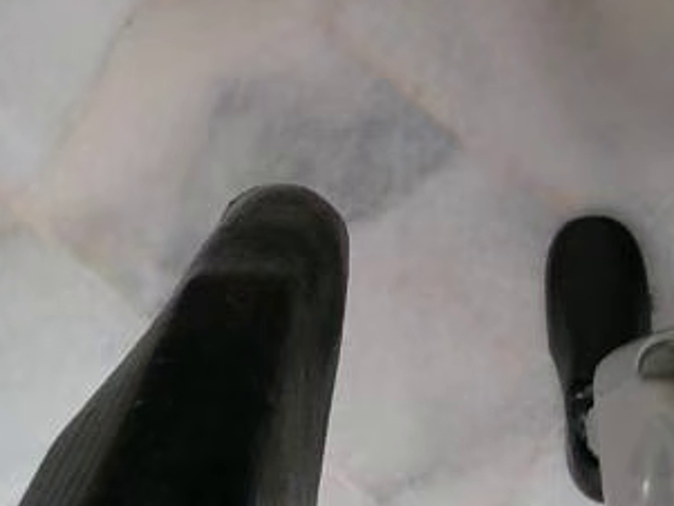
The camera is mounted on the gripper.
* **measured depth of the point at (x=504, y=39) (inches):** 24.9
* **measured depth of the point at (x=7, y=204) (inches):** 28.7
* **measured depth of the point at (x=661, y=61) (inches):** 24.0
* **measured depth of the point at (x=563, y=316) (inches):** 23.9
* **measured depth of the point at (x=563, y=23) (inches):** 24.5
